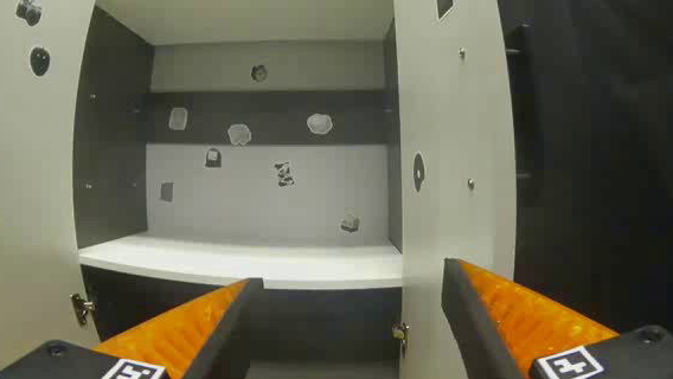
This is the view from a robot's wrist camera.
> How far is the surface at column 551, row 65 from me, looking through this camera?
93.2 cm.
